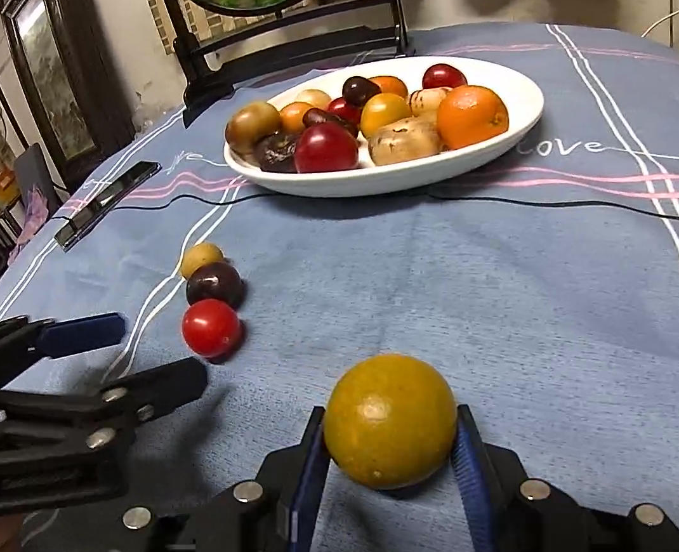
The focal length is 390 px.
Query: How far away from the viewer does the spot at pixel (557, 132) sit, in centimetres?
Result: 24.0 centimetres
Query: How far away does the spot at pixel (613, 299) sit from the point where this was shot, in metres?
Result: 0.139 metres
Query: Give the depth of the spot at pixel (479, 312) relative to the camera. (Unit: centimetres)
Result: 15.7 centimetres
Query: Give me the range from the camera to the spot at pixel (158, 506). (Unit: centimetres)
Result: 13.5 centimetres
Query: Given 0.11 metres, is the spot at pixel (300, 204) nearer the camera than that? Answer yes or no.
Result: No
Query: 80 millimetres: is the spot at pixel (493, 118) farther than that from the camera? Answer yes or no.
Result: Yes
